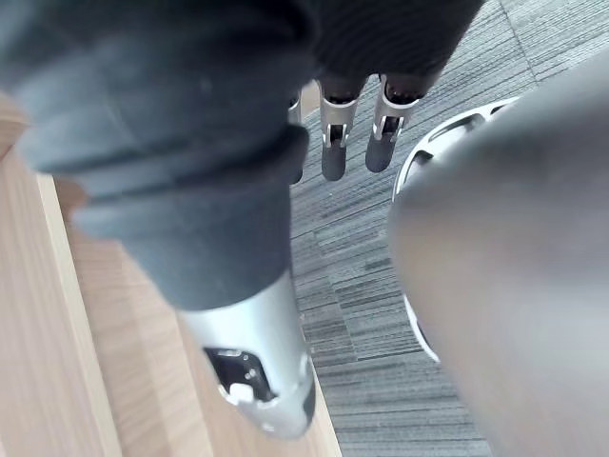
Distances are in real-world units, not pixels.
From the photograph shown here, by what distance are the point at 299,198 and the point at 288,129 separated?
65.9 cm

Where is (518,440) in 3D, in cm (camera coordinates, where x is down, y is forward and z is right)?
(5.4, 7.6, 5.9)

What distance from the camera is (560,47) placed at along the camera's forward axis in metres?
0.453

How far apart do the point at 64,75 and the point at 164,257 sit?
0.087 ft

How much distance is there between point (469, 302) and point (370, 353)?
2.047ft

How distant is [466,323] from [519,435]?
3.1 cm

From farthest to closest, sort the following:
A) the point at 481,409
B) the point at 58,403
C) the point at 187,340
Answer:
1. the point at 187,340
2. the point at 58,403
3. the point at 481,409

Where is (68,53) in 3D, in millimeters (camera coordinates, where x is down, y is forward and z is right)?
(-22, 34, -27)

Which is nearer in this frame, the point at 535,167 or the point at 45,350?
the point at 535,167

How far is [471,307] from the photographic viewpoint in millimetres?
81

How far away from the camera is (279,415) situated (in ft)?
0.211

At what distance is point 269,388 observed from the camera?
0.195 ft

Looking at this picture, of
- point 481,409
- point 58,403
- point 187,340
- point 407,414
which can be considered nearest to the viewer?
point 481,409

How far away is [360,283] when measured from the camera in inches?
25.44

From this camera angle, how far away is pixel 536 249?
0.068 meters

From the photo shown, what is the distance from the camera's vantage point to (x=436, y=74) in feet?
0.245

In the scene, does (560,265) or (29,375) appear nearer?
(560,265)

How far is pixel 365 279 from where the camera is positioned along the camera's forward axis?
640mm

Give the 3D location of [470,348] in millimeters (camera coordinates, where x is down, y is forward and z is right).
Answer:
(32, 83, 50)

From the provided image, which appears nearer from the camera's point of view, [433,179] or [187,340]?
[433,179]

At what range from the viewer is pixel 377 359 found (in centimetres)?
63.9

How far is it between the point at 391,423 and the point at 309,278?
361 millimetres

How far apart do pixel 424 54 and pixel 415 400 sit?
2.288 feet
